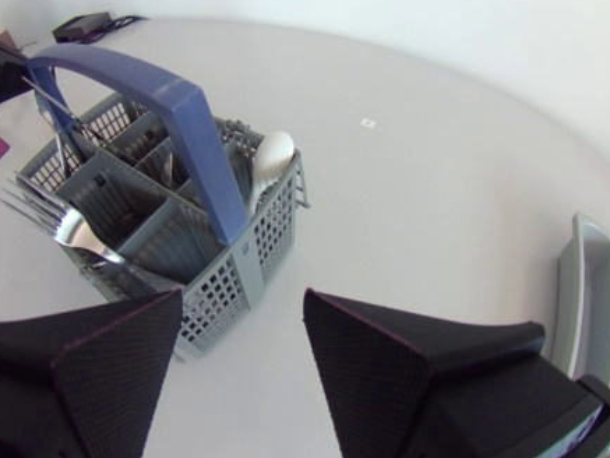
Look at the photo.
Compute the depth of the spoon at pixel column 271, row 152 in camera coordinates. Use inches. Reply in plain English.
Maybe 8.3 in.
How far from the camera would you say the basket at pixel column 162, row 224 is? Use inches. Reply in plain English.
About 7.7 in from the camera.
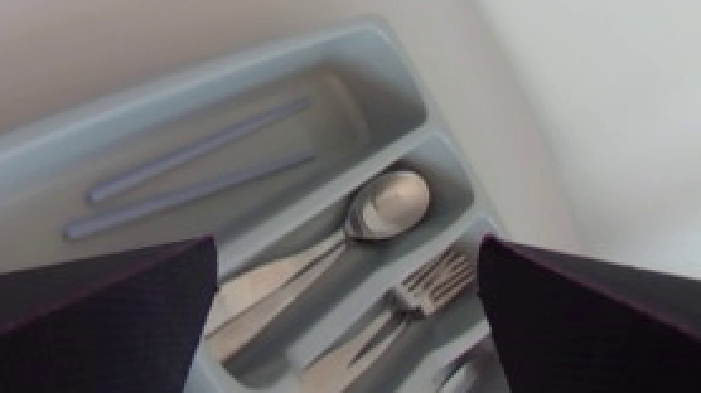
Compute the depth of the spot at column 139, row 44 in camera coordinates. Use inches. Reply in plain English.
Maybe 12.3 in.
How far from the camera would you say the spot at column 94, row 76 is? Use inches. Reply in plain English.
About 11.2 in from the camera.
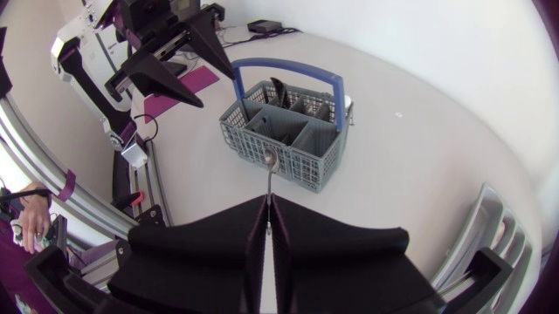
Compute the depth of the basket at pixel column 289, row 131 in camera coordinates. Use inches. Reply in plain English.
Maybe 15.4 in.
How far from the camera would you say the spot at column 227, row 101 is? Use inches. Reply in plain English.
About 24.7 in from the camera.
